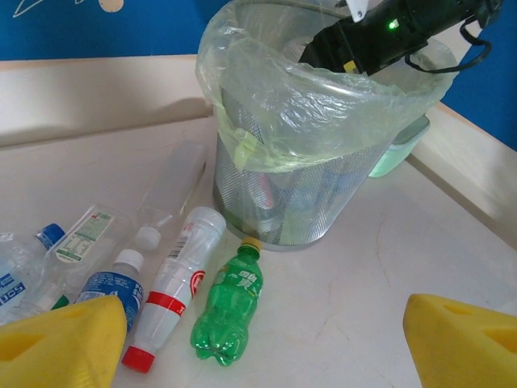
Input: If this photo were mirrored by mistake, on which side of the bottle at column 220, row 331 would the red cap at column 137, row 359 appear, left or right?
Output: right
Input: To close the horizontal gap between the blue label at column 102, row 283 and the gripper by moving only the gripper, should it be shifted left or right?
Output: left
Input: If someone named the wrong side of the red cap at column 137, row 359 for the bottle at column 220, row 331 from the camera's view, which side would a correction say: right or left?
Output: right
Input: Suppose the image is cut in two down the middle and only the right piece is saved. Is the blue label at column 102, row 283 in the saved piece?
Output: no
Input: Counting pixel rows from the top of the image, which of the red cap at column 137, row 359 or the blue label at column 102, row 283 has the lower row index?
Output: the blue label
Input: Rotate this image 180 degrees: would the blue label at column 102, row 283 then appear lower than the red cap at column 137, row 359?
Output: yes
